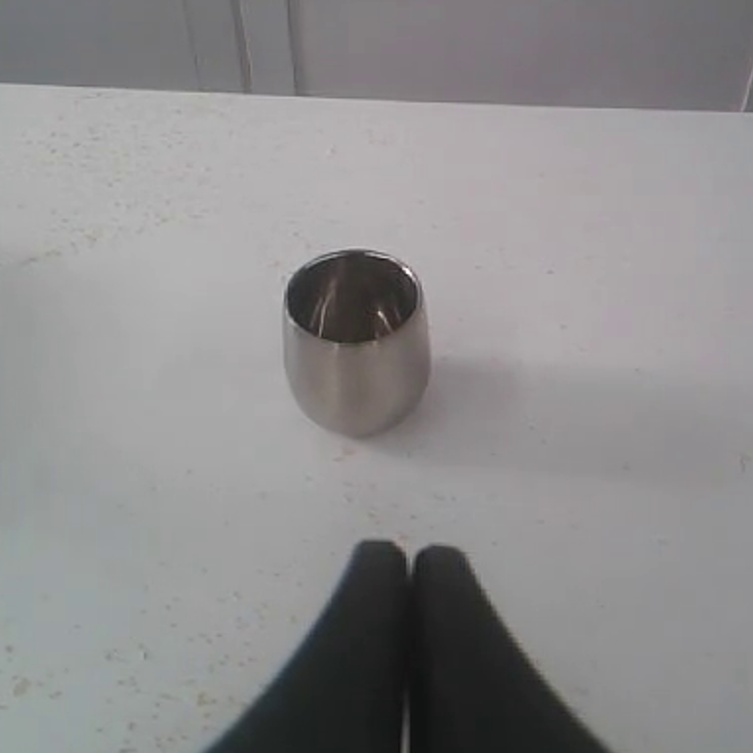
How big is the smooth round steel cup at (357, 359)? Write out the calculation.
Actual size ≈ 9.3 cm
Edges: (357, 251), (357, 436)
Size in pixels = 436 - 251 = 185 px
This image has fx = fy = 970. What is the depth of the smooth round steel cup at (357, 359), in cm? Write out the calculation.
Distance from the camera = focal length · actual size / size in pixels = 970 · 9.3 / 185 = 48.8 cm
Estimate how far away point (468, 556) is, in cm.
45.1
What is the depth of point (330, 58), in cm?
114.1
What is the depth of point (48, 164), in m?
0.676
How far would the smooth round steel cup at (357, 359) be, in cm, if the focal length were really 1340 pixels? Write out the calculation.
Distance from the camera = focal length · actual size / size in pixels = 1340 · 9.3 / 185 = 67.4 cm
